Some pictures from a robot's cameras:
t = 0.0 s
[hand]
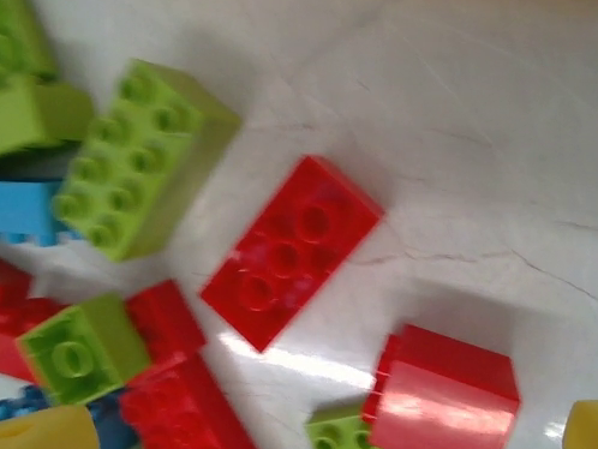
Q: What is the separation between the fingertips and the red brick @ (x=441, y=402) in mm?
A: 59 millimetres
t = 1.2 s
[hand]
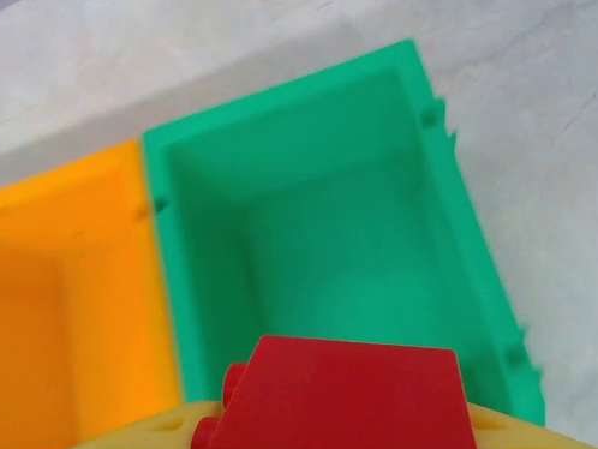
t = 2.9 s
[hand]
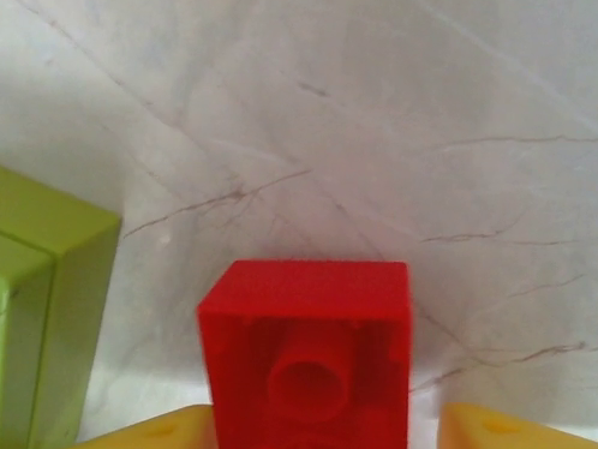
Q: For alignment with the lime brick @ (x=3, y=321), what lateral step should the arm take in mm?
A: Left by 48 millimetres
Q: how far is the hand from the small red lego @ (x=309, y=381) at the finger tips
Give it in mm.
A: 25 millimetres
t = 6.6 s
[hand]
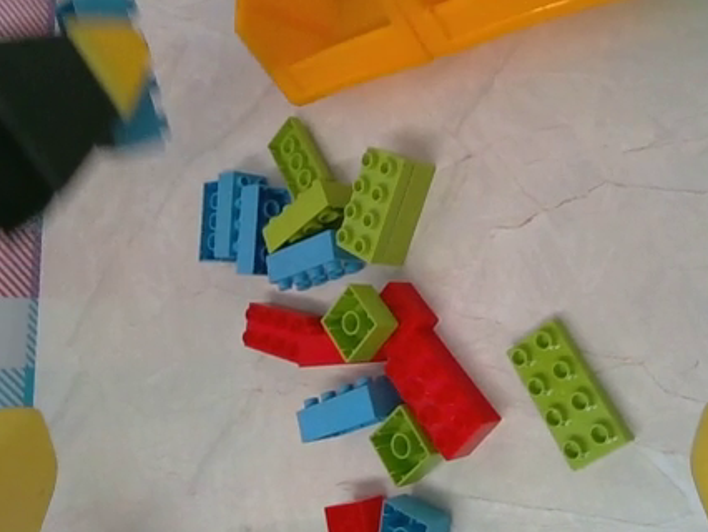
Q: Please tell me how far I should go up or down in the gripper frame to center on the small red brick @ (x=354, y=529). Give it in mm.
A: Down by 263 millimetres
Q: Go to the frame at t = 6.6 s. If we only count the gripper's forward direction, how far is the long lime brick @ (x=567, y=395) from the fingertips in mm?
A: 167 millimetres
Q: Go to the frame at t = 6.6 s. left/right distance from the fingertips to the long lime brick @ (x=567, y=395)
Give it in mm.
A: Right by 96 millimetres
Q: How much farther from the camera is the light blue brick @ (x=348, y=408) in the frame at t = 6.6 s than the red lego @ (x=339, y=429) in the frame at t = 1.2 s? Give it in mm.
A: 313 millimetres
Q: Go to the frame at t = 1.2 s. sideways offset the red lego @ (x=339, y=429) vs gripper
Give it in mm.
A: Right by 1 millimetre
